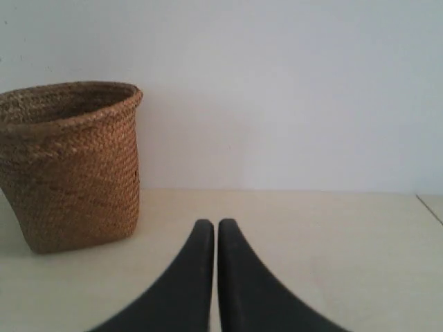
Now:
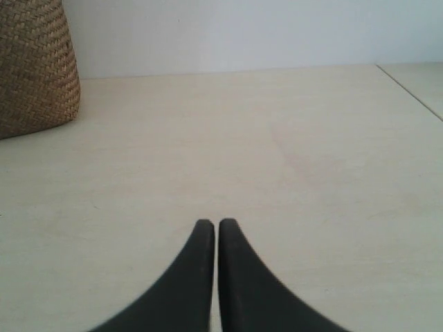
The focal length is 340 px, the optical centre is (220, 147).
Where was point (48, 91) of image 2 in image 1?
[114, 214]
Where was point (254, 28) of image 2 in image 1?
[296, 156]
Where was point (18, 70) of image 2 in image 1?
[94, 198]
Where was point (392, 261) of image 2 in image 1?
out of view
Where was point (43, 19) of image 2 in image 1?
[121, 158]
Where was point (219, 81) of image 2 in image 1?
[261, 200]
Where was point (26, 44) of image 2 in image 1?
[105, 179]
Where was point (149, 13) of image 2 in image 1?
[205, 141]
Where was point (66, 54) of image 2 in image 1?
[134, 181]
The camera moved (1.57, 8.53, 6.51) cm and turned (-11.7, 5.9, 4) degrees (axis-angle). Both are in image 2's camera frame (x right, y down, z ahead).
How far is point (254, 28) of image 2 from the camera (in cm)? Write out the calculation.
In image 1: (296, 156)
Lens distortion: small
With the camera's turn undone = (296, 156) rotated by (11.7, -5.9, -4) degrees = (259, 82)
Parallax in y = 82 - 28 = 54 px
Pixels from centre = 82 - 147 = -65 px
Depth = (focal length × move down - pixels from centre × move ahead) / parallax = (340 × 8.53 - (-65) × 6.51) / 54 = (2900.2 - (-423.15)) / 54 = 3323.35 / 54 = 61.5 cm
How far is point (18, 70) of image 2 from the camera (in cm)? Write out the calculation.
In image 1: (94, 198)
Lens distortion: small
With the camera's turn undone = (94, 198) rotated by (11.7, -5.9, -4) degrees = (56, 139)
Parallax in y = 139 - 70 = 69 px
Pixels from centre = 139 - 147 = -8 px
Depth = (focal length × move down - pixels from centre × move ahead) / parallax = (340 × 8.53 - (-8) × 6.51) / 69 = (2900.2 - (-52.08)) / 69 = 2952.28 / 69 = 42.8 cm
